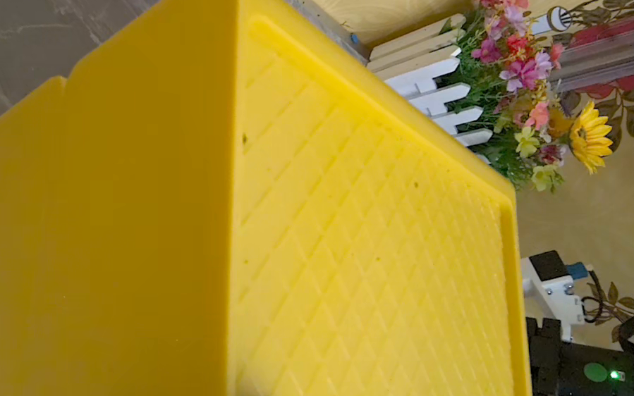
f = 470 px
**How far away does the point at (142, 142) sit from the point where this was shot (metres)? Round it. Return JSON.**
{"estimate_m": 0.10}

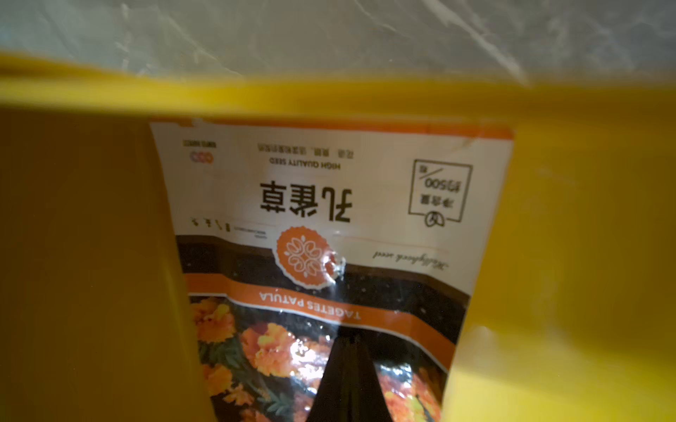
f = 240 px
**How far away does the point at (83, 20) sit from the point where this was shot (metres)? Round it. Return JSON.**
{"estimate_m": 0.22}

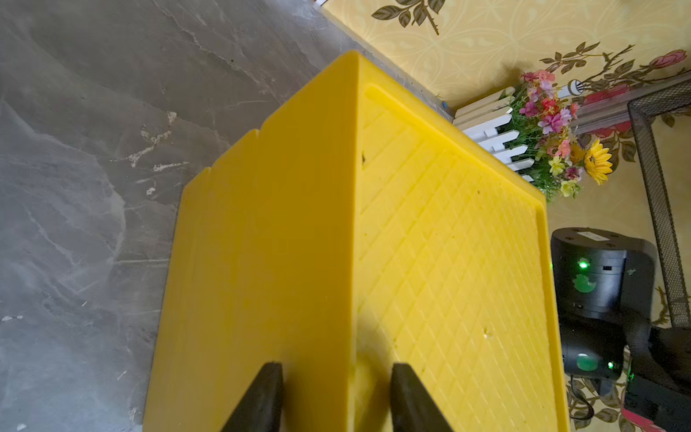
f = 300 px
**How far away does the point at (313, 367) sit from the point where this was shot (metres)? Round it. Return JSON.**
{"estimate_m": 0.08}

